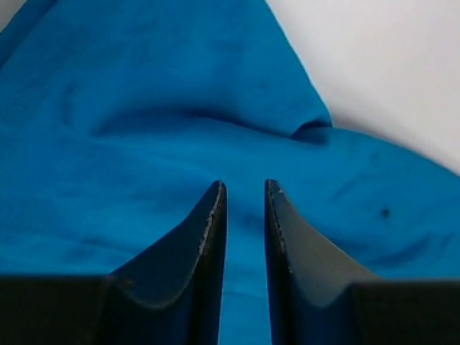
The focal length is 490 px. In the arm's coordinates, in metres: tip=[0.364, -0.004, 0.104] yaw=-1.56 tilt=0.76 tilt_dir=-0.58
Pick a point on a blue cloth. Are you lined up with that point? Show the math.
Blue cloth: at (145, 79)
Going straight down, the gripper lands at: (158, 126)
Error right in the image ≈ -0.003 m
Error up in the image ≈ 0.020 m
Image right, in the arm's axes = (cos(yaw), sin(yaw)) = (cos(-1.56), sin(-1.56)) = (0.011, -1.000)
Image up, in the arm's axes = (-sin(yaw), cos(yaw)) = (1.000, 0.011)
Move = error right × image right + error up × image up = -0.003 × (0.011, -1.000) + 0.020 × (1.000, 0.011) = (0.020, 0.003) m
New position = tip + move = (0.364, -0.004) + (0.020, 0.003) = (0.384, -0.001) m
Length of the move = √(0.020² + 0.003²) = 0.02022 m
Lined up (within 0.02 m)? 0.02022 ≥ 0.02, so no
